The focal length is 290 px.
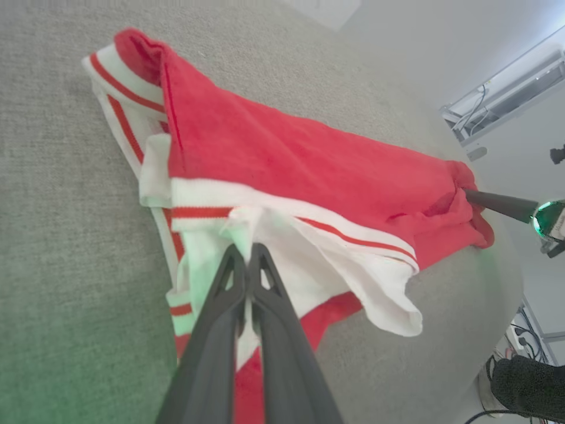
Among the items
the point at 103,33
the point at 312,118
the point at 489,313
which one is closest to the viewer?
the point at 103,33

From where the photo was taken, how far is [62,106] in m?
0.110

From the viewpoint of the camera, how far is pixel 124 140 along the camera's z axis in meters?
0.120

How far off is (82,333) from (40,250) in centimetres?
3.1

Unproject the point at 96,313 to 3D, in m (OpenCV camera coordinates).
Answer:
(-0.064, 0.035, 0.093)

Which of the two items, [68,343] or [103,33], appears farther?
[103,33]

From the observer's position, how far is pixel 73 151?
106 millimetres

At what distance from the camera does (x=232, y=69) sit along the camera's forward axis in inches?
7.51

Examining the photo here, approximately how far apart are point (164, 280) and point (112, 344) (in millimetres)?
28

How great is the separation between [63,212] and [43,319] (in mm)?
37

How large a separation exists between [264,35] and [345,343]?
24.7 cm

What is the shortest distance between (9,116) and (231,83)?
12.2 cm

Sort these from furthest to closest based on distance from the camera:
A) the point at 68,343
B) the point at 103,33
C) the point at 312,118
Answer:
1. the point at 312,118
2. the point at 103,33
3. the point at 68,343

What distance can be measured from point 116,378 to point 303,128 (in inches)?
6.90

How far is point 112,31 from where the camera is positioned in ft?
0.467

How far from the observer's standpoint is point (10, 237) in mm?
85

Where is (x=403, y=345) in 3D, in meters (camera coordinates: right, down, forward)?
(0.078, 0.086, 0.196)

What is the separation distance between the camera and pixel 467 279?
0.298 meters

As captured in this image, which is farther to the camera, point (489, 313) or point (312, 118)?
point (489, 313)

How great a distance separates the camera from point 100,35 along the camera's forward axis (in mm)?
137

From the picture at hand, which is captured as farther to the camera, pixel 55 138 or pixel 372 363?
pixel 372 363

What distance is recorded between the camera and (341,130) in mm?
247

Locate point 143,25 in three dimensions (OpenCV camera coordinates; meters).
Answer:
(-0.083, -0.112, 0.159)
